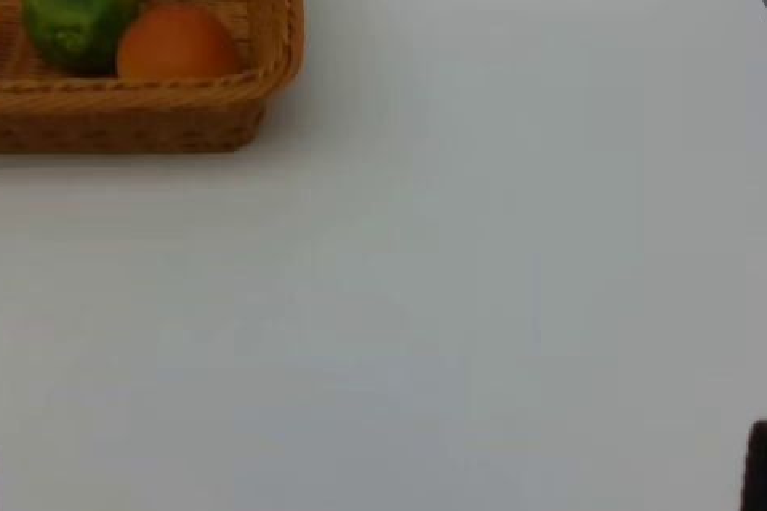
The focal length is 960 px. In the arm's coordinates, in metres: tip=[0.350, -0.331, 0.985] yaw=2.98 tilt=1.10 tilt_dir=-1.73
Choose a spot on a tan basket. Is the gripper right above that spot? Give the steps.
Tan basket: at (66, 124)
Going straight down, the gripper lands: below the picture
Offset right in the picture ≈ -0.149 m
Offset up in the picture ≈ 0.331 m
Picture right, in the arm's axes = (cos(yaw), sin(yaw)) = (cos(2.98), sin(2.98)) = (-0.987, 0.161)
Picture up, in the arm's axes = (-sin(yaw), cos(yaw)) = (-0.161, -0.987)
Move = offset right * picture right + offset up * picture up = -0.149 * (-0.987, 0.161) + 0.331 * (-0.161, -0.987) = (0.094, -0.351) m
New position = tip + move = (0.350, -0.331) + (0.094, -0.351) = (0.444, -0.682) m
Distance to move = sqrt(0.094^2 + (-0.351)^2) = 0.363 m
Lined up (within 0.02 m)? 0.363 >= 0.02, so no
